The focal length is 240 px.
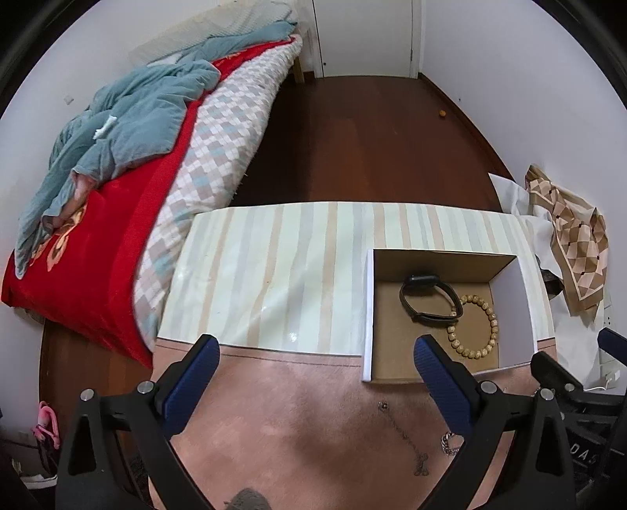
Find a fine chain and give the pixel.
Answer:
(408,439)

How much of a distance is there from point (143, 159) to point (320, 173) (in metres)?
0.754

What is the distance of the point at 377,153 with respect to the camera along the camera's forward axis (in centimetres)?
104.2

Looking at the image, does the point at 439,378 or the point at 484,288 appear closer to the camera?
the point at 439,378

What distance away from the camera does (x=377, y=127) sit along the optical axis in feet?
3.798

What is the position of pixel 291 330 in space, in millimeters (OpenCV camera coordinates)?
(-27, 72, 263)

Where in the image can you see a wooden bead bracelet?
[476, 328]

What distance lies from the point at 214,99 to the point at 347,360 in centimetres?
73.2

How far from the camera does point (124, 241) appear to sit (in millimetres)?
289

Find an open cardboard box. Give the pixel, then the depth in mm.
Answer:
[371,314], 193 mm

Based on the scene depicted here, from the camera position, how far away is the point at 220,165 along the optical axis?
0.422m

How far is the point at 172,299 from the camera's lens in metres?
0.299

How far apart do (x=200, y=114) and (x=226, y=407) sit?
655 mm

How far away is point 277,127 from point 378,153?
63.3 centimetres

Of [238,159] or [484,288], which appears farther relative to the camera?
[238,159]

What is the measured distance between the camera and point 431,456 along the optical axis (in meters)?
0.177

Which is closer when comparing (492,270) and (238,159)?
(492,270)

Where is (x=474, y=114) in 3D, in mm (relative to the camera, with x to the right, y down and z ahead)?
(952, -907, 983)

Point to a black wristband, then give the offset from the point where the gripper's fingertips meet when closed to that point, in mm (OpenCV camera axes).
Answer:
(429, 298), offset (135, 3, 130)

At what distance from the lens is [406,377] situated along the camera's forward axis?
8.92 inches

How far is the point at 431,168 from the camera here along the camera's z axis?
972 millimetres
